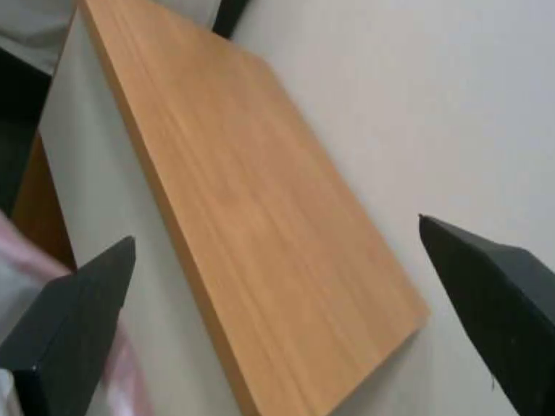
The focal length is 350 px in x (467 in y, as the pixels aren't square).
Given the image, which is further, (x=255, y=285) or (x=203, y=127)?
(x=203, y=127)

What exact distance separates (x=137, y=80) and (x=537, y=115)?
0.420 meters

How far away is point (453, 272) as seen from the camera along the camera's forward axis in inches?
4.45

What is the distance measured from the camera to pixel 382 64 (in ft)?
1.634

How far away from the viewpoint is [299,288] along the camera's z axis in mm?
291

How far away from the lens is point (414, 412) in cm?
48.5

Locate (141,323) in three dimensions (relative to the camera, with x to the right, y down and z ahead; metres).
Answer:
(-0.113, 0.072, 0.285)

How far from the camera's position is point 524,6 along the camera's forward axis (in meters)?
0.407

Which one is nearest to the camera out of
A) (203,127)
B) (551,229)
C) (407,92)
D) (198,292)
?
(198,292)

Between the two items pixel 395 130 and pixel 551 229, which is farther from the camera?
pixel 395 130

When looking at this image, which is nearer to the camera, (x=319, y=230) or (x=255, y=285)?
(x=255, y=285)

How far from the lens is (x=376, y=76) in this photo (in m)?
0.503

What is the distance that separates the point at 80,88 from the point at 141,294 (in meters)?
0.178

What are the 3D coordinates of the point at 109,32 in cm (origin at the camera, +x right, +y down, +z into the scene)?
(-15.5, -12.2, 31.2)

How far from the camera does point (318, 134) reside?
1.824ft

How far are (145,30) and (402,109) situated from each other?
333 millimetres

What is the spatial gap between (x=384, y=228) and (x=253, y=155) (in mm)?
226

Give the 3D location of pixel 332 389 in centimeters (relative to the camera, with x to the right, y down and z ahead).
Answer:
(3.8, 9.5, 25.0)

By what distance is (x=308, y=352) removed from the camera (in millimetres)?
255

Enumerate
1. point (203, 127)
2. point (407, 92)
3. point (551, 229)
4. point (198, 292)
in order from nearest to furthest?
1. point (198, 292)
2. point (203, 127)
3. point (551, 229)
4. point (407, 92)

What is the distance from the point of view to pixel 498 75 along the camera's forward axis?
0.422 m

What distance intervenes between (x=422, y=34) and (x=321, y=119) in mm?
162

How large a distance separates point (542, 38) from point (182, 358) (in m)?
0.443
